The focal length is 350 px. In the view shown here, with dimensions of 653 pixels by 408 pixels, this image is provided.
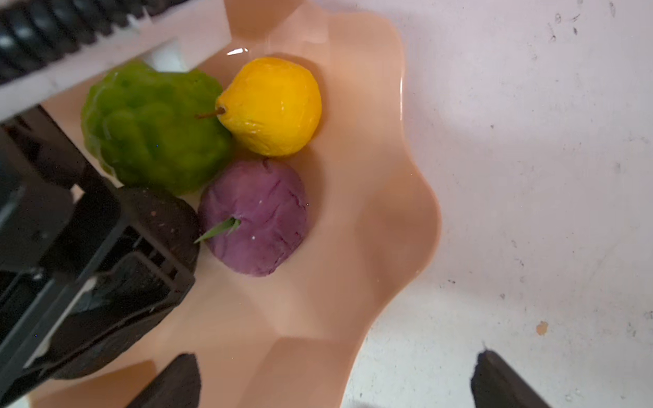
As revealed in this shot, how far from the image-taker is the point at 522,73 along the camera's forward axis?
0.774ft

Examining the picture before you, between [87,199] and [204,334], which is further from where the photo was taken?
[204,334]

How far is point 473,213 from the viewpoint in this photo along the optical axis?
0.222 metres

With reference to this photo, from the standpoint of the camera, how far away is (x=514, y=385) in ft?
0.266

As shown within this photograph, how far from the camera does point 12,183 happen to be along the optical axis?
0.080 metres

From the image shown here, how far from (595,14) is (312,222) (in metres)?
0.251

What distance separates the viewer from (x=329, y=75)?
0.207 metres

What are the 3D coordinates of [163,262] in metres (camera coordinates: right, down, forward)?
(-0.068, 0.022, 0.153)

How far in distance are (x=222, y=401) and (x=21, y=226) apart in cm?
12.1

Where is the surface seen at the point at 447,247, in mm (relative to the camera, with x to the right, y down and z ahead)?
(76, 24, 220)

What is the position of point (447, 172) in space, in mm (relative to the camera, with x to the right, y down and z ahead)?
(80, -20, 228)

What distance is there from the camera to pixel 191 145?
176mm

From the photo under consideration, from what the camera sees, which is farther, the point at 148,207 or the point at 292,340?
the point at 292,340

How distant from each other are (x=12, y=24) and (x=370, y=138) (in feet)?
0.506

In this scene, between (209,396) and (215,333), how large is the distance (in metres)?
0.030

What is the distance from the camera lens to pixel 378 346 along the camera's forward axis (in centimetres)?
21.3

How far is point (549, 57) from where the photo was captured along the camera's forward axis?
23.7cm

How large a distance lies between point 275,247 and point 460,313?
118 mm

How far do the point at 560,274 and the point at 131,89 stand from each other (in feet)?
0.841

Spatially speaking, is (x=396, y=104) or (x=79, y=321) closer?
(x=79, y=321)

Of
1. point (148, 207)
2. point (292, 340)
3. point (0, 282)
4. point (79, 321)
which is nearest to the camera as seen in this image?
point (0, 282)

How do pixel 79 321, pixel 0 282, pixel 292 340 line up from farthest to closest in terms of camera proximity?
pixel 292 340
pixel 79 321
pixel 0 282

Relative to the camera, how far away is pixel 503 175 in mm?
225
